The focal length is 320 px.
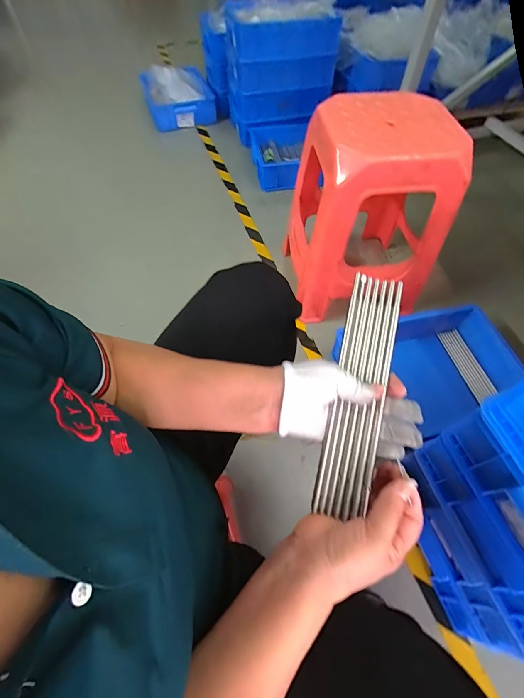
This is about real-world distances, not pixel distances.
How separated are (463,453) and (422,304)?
2.202 feet

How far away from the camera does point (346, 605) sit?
35.0 cm

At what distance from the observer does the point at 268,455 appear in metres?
0.731

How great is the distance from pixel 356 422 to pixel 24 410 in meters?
0.277

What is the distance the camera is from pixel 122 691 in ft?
0.522

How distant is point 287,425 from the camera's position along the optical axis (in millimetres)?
307

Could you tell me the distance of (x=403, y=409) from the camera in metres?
0.324

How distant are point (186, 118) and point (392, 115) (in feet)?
4.022

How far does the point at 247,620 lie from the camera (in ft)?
0.873

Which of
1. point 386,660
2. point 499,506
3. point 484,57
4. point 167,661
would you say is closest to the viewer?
point 167,661

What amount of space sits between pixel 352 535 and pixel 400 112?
812mm

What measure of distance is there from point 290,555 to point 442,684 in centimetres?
17.6

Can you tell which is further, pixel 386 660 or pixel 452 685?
pixel 386 660

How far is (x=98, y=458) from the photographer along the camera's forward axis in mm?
197

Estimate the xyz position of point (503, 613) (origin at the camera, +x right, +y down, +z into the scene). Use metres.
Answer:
(0.337, 0.369, 0.449)

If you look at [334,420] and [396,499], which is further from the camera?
[334,420]

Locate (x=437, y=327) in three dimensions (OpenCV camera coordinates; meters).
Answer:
(0.484, -0.060, 0.889)

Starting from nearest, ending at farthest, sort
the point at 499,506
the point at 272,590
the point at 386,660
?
the point at 272,590, the point at 386,660, the point at 499,506

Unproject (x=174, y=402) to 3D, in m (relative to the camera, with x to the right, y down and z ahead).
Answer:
(-0.090, 0.055, 0.330)

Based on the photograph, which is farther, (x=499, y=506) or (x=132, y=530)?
(x=499, y=506)

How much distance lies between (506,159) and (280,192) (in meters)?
1.065

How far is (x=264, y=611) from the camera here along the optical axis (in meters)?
0.264

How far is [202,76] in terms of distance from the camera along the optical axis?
1685 millimetres
